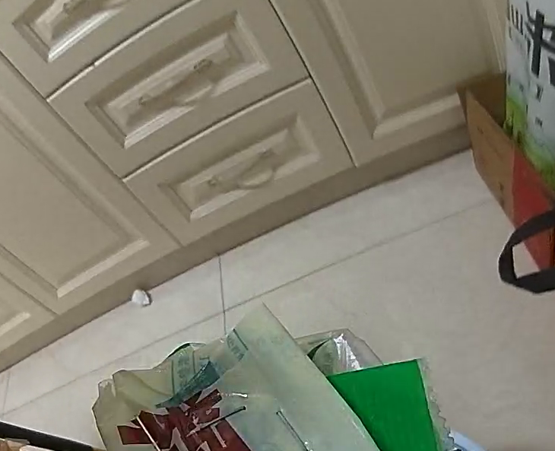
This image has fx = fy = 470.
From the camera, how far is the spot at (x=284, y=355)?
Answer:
Its depth is about 108mm.
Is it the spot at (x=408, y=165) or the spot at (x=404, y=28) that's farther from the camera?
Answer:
The spot at (x=408, y=165) is further.
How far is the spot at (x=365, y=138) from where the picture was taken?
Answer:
Depth: 823mm.
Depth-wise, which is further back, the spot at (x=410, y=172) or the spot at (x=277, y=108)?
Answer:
The spot at (x=410, y=172) is the farther one.
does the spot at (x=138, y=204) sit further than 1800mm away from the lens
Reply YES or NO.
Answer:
NO
